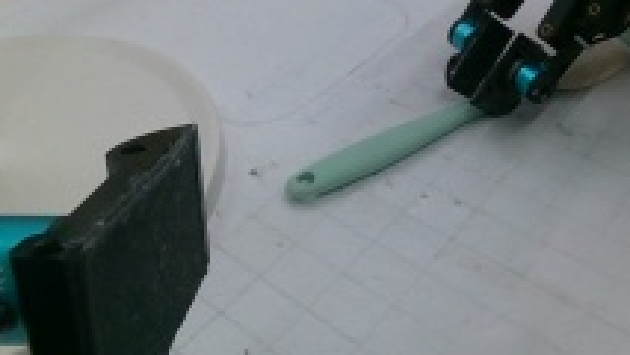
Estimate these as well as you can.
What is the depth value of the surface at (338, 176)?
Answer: 272 mm
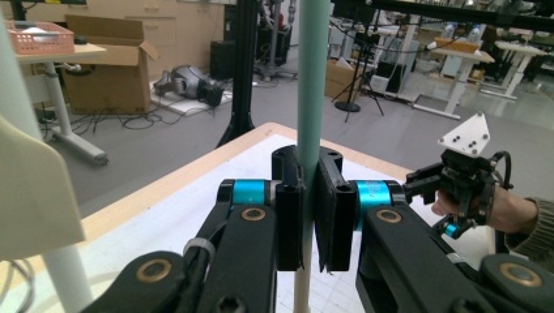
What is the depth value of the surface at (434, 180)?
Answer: 406 mm
